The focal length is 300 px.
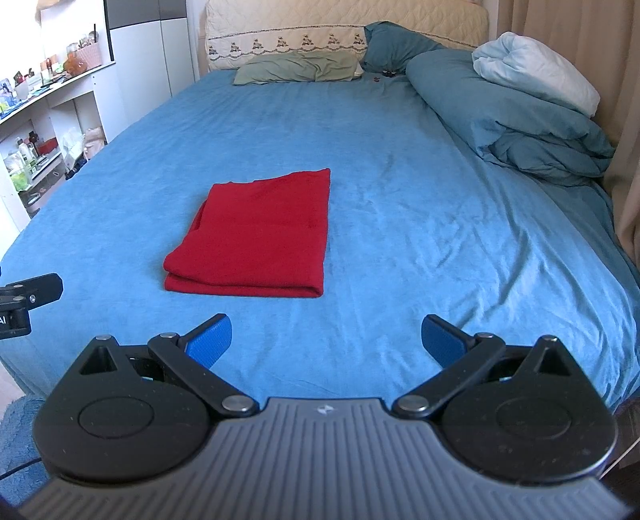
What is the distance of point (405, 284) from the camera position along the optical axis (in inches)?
15.11

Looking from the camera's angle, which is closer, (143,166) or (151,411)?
(151,411)

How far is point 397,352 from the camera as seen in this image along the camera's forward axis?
310 millimetres

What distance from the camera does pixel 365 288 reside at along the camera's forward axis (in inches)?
14.89

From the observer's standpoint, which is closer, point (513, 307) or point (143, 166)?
point (513, 307)

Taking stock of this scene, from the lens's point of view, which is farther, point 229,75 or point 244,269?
point 229,75

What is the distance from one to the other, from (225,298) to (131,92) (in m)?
1.40

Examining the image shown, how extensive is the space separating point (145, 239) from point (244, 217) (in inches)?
7.43

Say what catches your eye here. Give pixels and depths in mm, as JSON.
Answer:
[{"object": "pale blue-white pillow", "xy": [536, 67], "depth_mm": 474}]

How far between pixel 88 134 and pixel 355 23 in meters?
1.56

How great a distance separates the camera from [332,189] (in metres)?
0.56

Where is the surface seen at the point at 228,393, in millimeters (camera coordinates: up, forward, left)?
(-33, 62, 23)

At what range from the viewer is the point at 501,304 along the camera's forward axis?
1.171ft

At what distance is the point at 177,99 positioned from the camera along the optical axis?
120.1cm

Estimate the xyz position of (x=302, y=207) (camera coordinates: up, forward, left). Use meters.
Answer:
(0.070, 0.459, 0.035)

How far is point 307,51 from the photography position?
1.49 meters

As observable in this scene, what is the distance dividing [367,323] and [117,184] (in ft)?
2.24

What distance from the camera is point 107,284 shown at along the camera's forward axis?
368 mm
